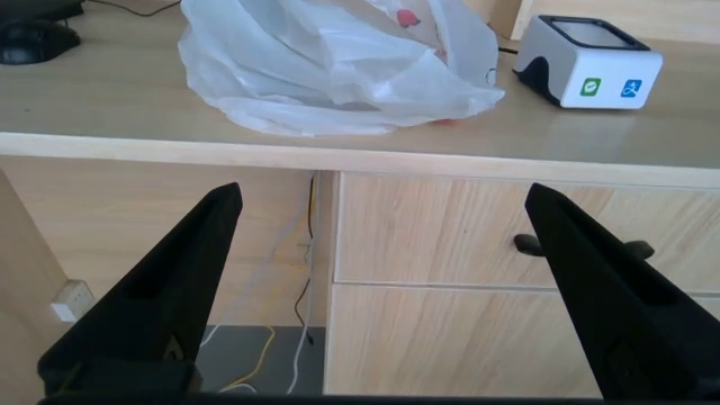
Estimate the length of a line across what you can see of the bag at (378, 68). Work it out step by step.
True span ≈ 27.1 cm
Edges: (185, 68), (496, 68)
Span in pixels = 496 - 185 = 311 px
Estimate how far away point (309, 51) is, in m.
0.249
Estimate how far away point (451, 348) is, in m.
0.441
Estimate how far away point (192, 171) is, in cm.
81.8
